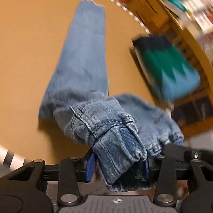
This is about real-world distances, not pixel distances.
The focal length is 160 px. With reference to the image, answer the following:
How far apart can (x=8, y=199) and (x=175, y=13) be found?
4.098 ft

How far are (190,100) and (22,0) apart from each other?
3.659 feet

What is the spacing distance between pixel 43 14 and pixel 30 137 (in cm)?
41.2

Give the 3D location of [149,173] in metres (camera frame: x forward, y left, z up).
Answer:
(0.094, -0.027, -0.042)

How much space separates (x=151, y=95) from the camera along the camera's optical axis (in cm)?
60.2

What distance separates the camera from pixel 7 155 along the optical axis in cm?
27.5

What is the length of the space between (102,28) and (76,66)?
241 mm

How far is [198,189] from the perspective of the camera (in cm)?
5.8

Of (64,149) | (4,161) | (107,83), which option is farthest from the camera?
(107,83)

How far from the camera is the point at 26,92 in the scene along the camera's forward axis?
35.7cm

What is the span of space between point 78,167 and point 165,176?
52 millimetres

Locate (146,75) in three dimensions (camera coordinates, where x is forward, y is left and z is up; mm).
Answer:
(589, -146, 116)

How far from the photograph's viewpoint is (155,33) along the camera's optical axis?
1112 millimetres

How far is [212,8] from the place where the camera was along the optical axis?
2.828ft

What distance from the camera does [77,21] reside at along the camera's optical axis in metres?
0.54

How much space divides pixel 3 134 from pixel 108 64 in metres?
0.39

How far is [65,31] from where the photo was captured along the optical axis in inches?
19.41

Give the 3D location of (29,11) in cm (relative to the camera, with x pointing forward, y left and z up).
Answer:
(45.1, 27.0, 32.4)

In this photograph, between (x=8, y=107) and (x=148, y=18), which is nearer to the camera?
(x=8, y=107)

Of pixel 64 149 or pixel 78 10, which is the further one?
pixel 78 10

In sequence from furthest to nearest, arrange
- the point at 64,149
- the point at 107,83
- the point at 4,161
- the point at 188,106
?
the point at 188,106 > the point at 107,83 > the point at 64,149 > the point at 4,161

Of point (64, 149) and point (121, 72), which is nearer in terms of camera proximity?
point (64, 149)

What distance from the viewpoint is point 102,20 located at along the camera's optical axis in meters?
0.61
